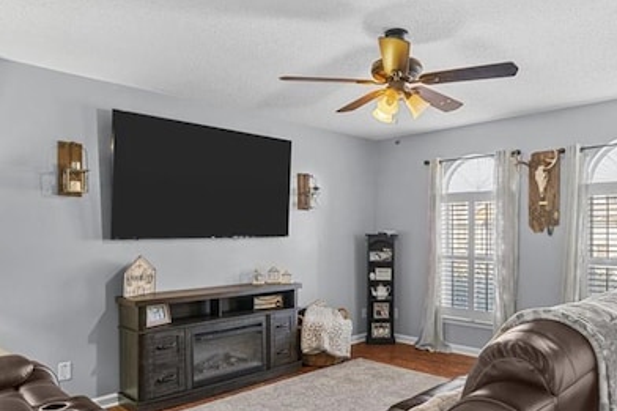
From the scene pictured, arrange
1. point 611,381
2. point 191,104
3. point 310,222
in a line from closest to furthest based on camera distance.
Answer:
1. point 611,381
2. point 191,104
3. point 310,222

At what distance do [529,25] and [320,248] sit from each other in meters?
3.43

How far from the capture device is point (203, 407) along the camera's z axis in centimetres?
384

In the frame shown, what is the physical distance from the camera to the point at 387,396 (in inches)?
154

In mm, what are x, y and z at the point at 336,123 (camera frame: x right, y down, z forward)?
(322, -879, 5493)

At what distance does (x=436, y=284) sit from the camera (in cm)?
553

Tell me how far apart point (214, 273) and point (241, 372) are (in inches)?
38.2

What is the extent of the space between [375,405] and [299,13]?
2.79 m

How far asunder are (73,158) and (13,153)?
0.37 metres

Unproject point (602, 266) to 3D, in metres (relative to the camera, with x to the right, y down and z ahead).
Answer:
(2.70, 0.56, 4.25)

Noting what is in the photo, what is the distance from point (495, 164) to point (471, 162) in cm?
40

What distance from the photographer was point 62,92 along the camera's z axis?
401cm

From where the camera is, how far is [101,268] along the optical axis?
4140 millimetres

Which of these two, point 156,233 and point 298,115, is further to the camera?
point 298,115

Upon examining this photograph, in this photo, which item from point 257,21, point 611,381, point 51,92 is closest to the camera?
point 611,381

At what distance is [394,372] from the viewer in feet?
15.0

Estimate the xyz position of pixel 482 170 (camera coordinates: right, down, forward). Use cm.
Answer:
(194, -38, 537)

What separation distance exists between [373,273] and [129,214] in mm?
2859

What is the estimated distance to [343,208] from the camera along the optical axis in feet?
19.7

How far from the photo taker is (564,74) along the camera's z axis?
11.9ft

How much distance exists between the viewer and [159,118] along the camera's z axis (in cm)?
438

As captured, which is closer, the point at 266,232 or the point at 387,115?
the point at 387,115

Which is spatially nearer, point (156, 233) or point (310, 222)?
point (156, 233)
